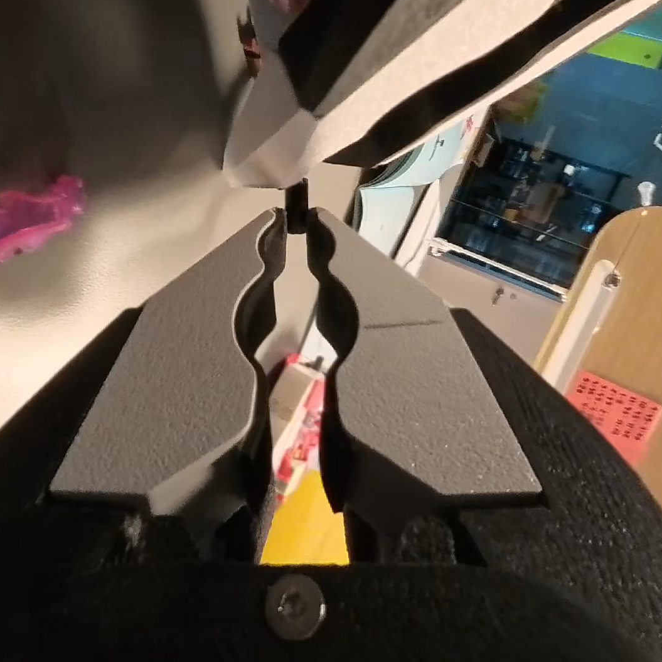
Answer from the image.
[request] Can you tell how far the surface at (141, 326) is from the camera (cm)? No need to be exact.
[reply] 9
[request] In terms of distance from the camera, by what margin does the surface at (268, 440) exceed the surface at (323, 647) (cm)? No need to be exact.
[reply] 3
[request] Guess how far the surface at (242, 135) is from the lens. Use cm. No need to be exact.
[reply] 11
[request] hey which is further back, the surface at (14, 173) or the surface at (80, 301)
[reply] surface at (80, 301)
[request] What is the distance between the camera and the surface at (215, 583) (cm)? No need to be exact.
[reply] 6
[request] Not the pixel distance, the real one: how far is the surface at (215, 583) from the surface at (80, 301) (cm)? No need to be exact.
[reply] 8
